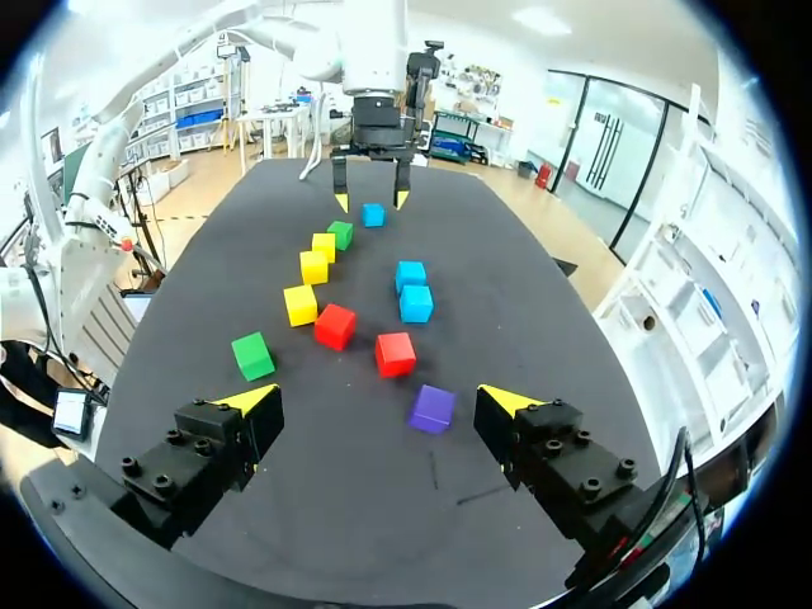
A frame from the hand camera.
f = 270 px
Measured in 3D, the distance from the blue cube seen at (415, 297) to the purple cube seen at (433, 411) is 13 centimeters.
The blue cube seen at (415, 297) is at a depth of 29 centimeters.
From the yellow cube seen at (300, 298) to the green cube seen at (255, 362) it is 8 centimeters.
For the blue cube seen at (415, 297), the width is 4 centimeters.
